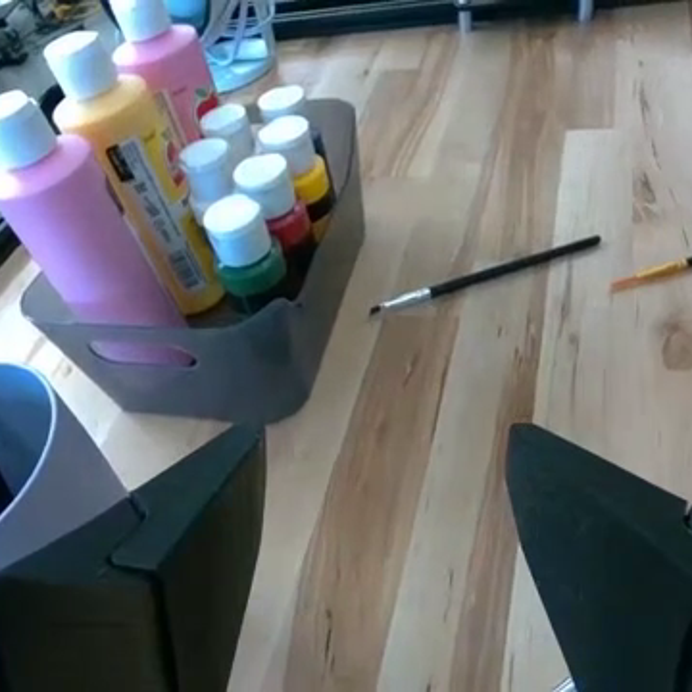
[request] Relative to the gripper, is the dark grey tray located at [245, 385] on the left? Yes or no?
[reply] Yes.
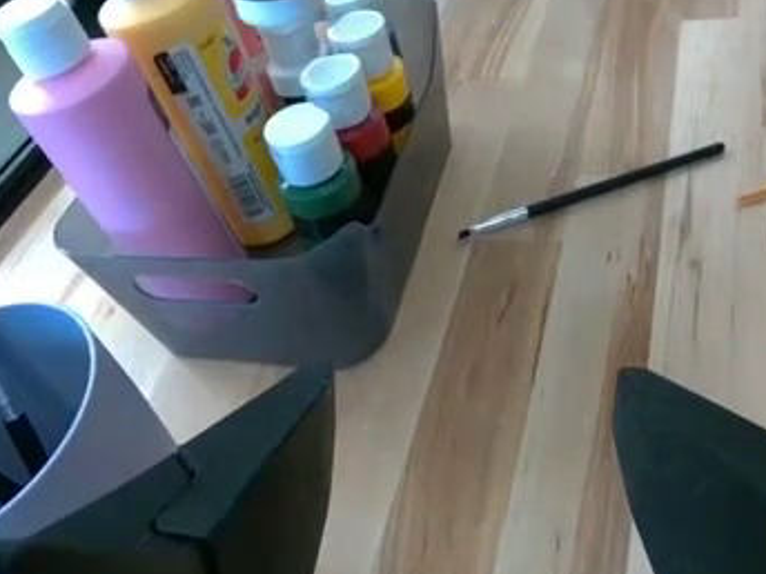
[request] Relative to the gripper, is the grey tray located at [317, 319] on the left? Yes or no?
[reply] Yes.
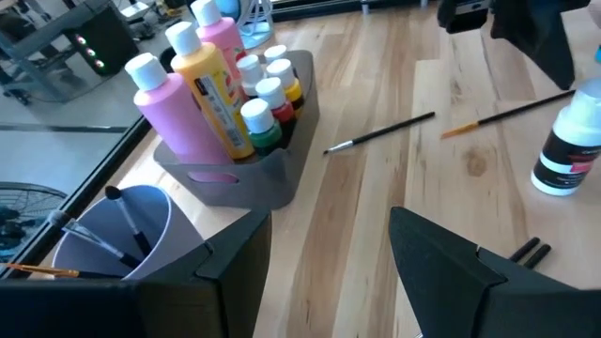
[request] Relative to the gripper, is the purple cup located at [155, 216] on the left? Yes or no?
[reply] Yes.
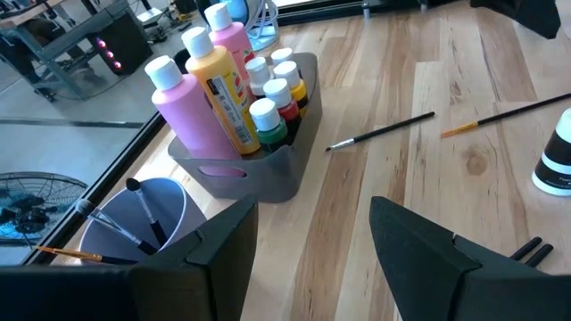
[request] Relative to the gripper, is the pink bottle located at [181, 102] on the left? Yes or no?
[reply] Yes.
